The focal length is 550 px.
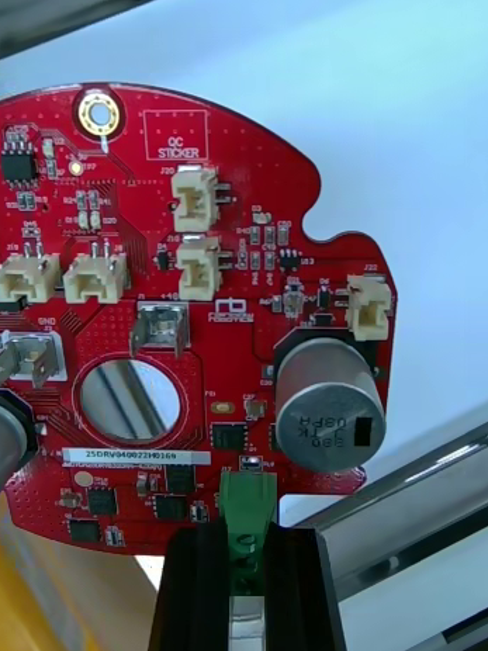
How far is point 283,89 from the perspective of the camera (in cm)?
18.9

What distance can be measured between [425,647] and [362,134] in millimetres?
544

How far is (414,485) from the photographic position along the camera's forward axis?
24.6cm

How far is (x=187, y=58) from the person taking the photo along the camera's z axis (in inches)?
7.04

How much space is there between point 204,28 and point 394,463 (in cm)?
19.4

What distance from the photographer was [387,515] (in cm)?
24.0

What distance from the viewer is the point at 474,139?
0.685 feet

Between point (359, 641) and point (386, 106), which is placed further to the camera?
point (359, 641)

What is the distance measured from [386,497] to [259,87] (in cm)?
17.7

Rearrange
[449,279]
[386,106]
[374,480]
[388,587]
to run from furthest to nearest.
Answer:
[388,587] > [374,480] > [449,279] > [386,106]

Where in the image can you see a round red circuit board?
(137, 311)

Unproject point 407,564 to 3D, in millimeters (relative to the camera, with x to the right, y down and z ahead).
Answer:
(67, 98, 233)

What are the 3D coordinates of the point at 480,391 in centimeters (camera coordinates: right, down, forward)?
(10.6, 2.9, 24.8)

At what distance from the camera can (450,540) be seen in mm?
234

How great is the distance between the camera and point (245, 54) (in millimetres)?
182

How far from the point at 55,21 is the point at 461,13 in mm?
143

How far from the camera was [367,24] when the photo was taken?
7.36 inches
